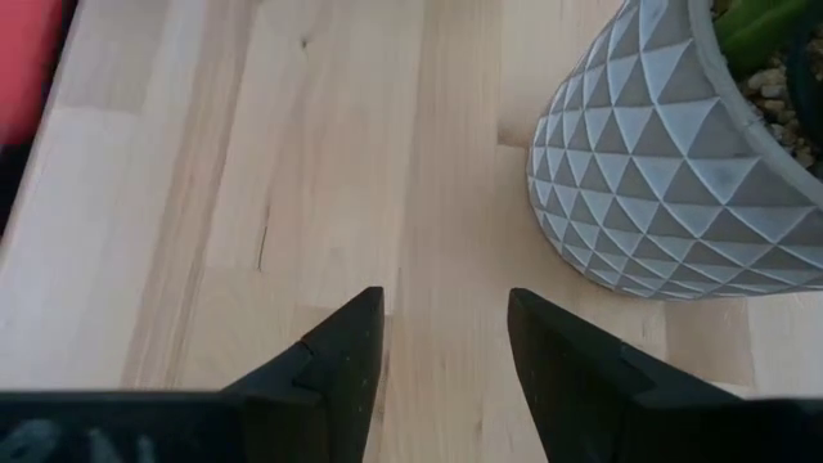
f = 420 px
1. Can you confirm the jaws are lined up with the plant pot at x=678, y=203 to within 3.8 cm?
No
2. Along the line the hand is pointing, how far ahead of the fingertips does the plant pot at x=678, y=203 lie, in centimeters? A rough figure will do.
3 cm
